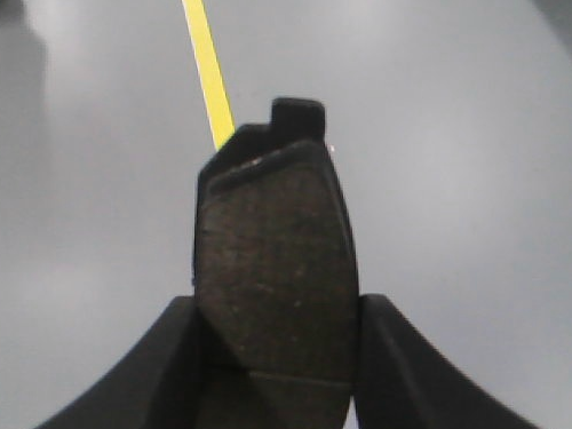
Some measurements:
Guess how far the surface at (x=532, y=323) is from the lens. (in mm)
About 1178 millimeters
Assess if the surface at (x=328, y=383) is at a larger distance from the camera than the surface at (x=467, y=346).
No
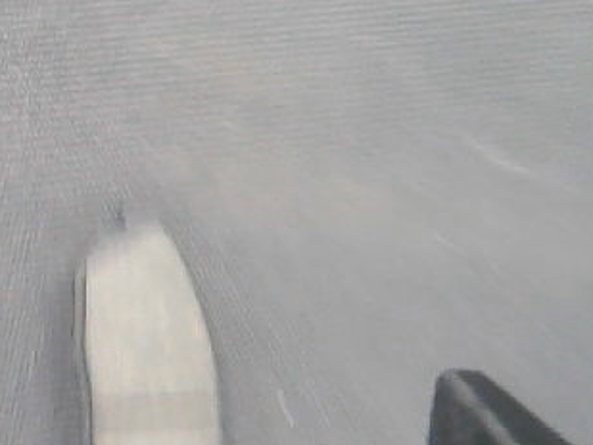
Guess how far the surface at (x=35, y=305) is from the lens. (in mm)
About 258 millimeters
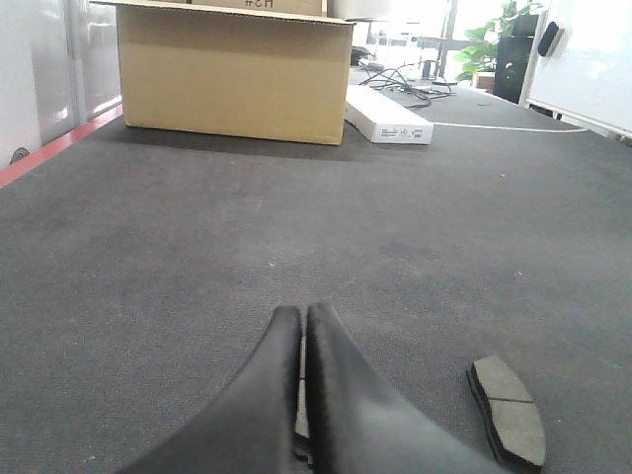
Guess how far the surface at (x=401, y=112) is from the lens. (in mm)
About 1200 millimeters
